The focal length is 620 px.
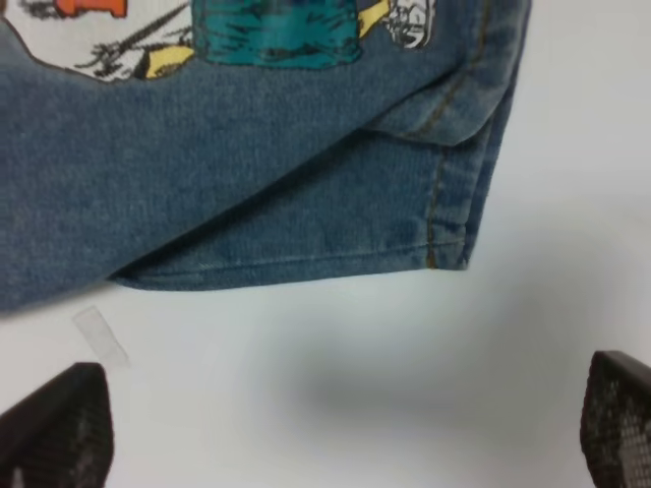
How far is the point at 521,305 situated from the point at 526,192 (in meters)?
0.055

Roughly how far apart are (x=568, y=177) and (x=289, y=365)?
5.85 inches

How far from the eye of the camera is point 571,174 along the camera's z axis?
0.276 meters

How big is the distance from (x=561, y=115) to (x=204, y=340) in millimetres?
179

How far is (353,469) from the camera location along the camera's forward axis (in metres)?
0.298

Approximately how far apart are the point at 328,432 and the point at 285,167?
140 mm

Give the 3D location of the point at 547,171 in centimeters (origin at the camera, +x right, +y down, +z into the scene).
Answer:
(9.6, -3.2, 27.3)

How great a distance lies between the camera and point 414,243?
0.861 feet

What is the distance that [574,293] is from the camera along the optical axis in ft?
0.973

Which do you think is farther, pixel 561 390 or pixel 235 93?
pixel 561 390

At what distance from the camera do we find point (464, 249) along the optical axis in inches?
10.65

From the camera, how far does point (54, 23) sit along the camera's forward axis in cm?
19.6

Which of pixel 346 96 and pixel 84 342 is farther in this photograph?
pixel 84 342

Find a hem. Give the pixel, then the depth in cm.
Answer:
(305, 268), 25.6 cm

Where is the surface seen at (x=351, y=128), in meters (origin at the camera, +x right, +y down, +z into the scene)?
(0.008, -0.039, 0.208)

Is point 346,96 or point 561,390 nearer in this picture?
point 346,96

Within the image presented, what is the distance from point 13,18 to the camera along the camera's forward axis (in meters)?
0.193

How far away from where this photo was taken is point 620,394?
0.116 meters
